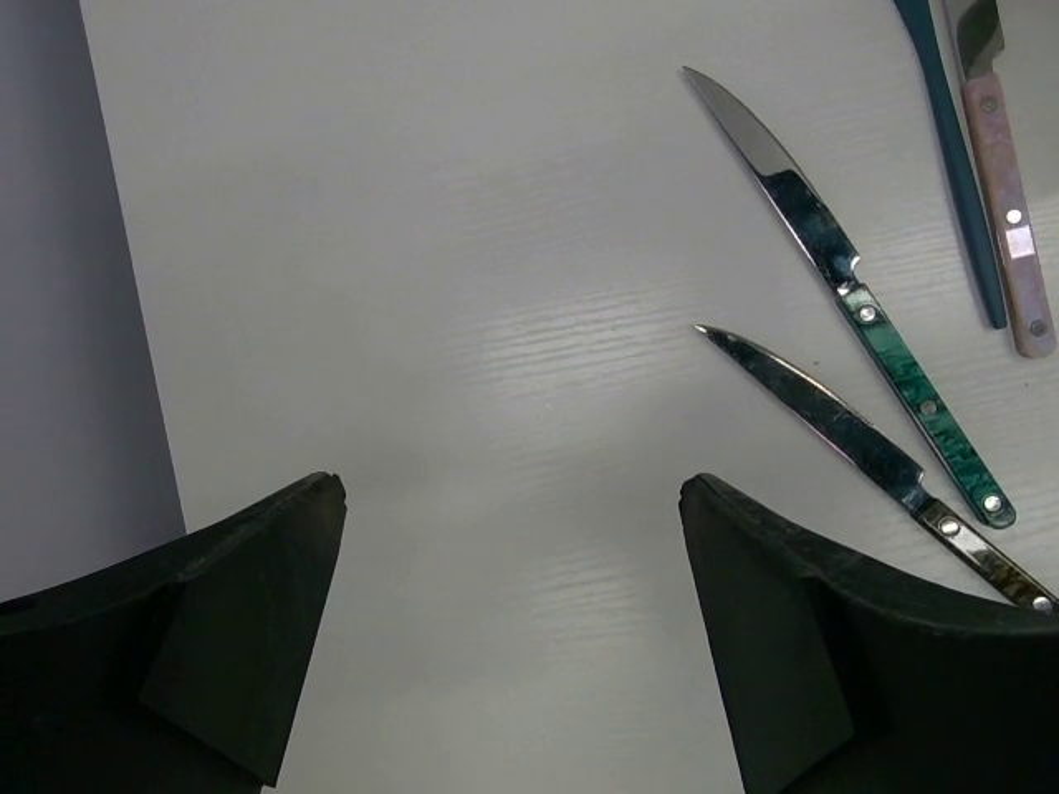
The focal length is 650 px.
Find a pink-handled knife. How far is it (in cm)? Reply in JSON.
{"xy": [977, 28], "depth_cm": 25.9}
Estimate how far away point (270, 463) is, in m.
0.330
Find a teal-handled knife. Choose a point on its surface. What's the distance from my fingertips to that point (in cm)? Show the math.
Where the fingertips would meet: at (508, 476), depth ≈ 14.9 cm
Teal-handled knife: at (806, 215), depth ≈ 27.5 cm
Ahead = object depth − fingertip depth = 27.5 − 14.9 = 12.6 cm
Right of the fingertips ≈ 12.2 cm
Down from the fingertips ≈ -9.7 cm
Total distance = √(ahead² + right² + down²) = √(12.6² + 12.2² + (-9.7)²) = 20.0 cm
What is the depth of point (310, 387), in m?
0.324
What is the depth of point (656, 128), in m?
0.287
